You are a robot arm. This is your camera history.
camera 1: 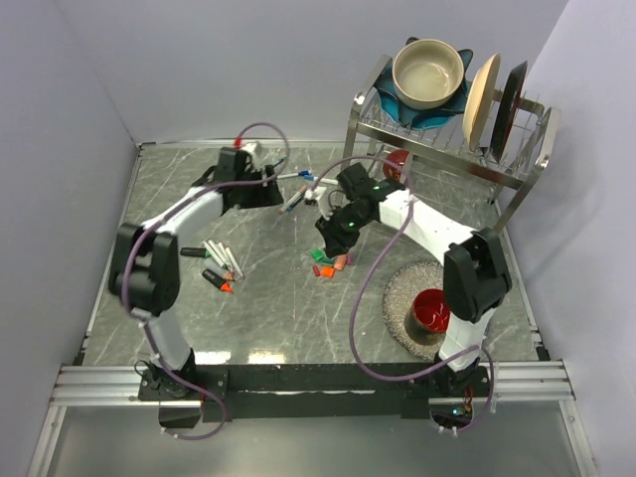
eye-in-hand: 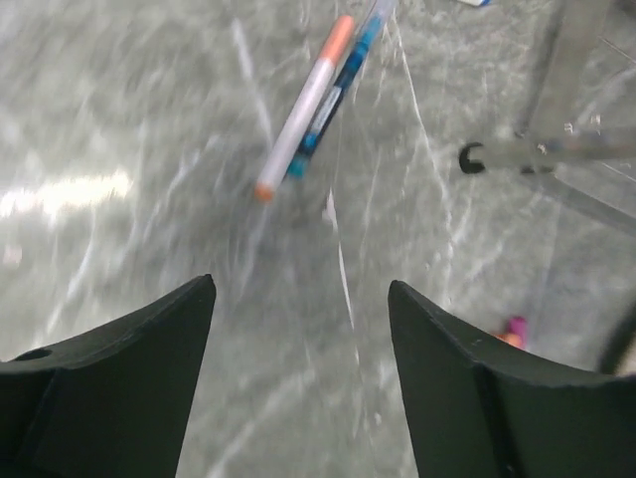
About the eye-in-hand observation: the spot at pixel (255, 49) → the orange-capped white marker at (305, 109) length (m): 0.044
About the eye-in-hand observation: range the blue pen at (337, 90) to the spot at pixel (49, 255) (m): 0.190
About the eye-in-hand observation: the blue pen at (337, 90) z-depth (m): 0.246
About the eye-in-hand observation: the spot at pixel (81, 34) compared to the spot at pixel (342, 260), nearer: spot at pixel (81, 34)
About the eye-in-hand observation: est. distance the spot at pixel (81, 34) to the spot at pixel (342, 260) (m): 0.193
